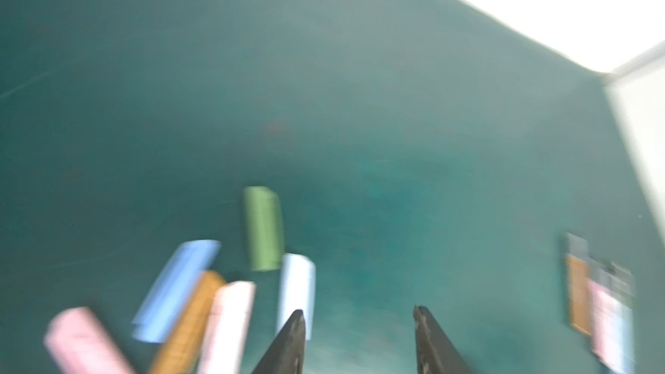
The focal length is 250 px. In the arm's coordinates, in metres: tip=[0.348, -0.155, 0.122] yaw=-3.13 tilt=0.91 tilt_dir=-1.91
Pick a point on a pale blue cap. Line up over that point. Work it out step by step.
Pale blue cap: pixel (296, 292)
Spot straight below the gripper: (295, 307)
Offset right in the image ≈ 0.000 m
Offset up in the image ≈ 0.009 m
Image right, in the arm's axes = (cos(yaw), sin(yaw)) = (cos(-3.13), sin(-3.13)) = (-1.000, -0.012)
Image up, in the arm's axes = (-sin(yaw), cos(yaw)) = (0.012, -1.000)
Move = offset right * image right + offset up * image up = 0.000 * (-1.000, -0.012) + 0.009 * (0.012, -1.000) = (0.000, -0.009) m
New position = tip + move = (0.348, -0.155) + (0.000, -0.009) = (0.348, -0.164) m
Length of the move = sqrt(0.000^2 + (-0.009)^2) = 0.009 m
Lined up before moving (within 0.02 m)? 0.009 < 0.02, so yes
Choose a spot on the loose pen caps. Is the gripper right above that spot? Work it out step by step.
Loose pen caps: pixel (177, 288)
Spot straight below the gripper: (295, 307)
Offset right in the image ≈ -0.074 m
Offset up in the image ≈ 0.012 m
Image right, in the arm's axes = (cos(yaw), sin(yaw)) = (cos(-3.13), sin(-3.13)) = (-1.000, -0.012)
Image up, in the arm's axes = (-sin(yaw), cos(yaw)) = (0.012, -1.000)
Move = offset right * image right + offset up * image up = -0.074 * (-1.000, -0.012) + 0.012 * (0.012, -1.000) = (0.074, -0.011) m
New position = tip + move = (0.348, -0.155) + (0.074, -0.011) = (0.422, -0.166) m
Length of the move = sqrt(0.074^2 + (-0.011)^2) = 0.075 m
Lined up (within 0.02 m)? 0.075 >= 0.02, so no
